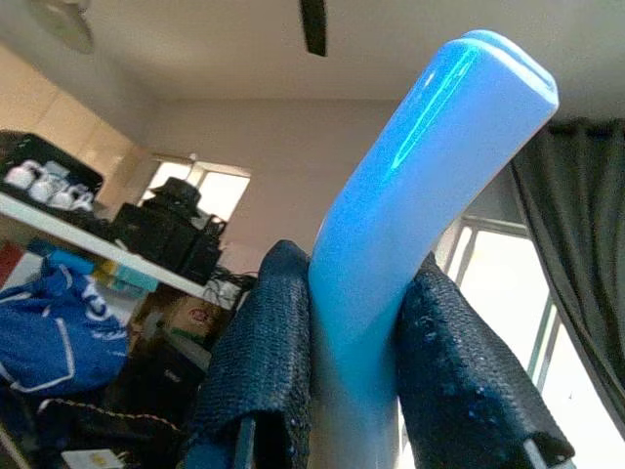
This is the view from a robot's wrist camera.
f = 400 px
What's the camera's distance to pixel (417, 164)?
7.2 centimeters

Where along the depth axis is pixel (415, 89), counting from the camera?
7.4 centimeters

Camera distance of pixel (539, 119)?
7.6 centimeters

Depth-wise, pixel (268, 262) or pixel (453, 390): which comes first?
Pixel (453, 390)

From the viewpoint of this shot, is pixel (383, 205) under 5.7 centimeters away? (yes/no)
No

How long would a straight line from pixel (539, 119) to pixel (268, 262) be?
5.9 centimeters

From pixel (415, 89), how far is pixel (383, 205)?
2.3 centimeters

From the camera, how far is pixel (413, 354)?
6.7 centimeters

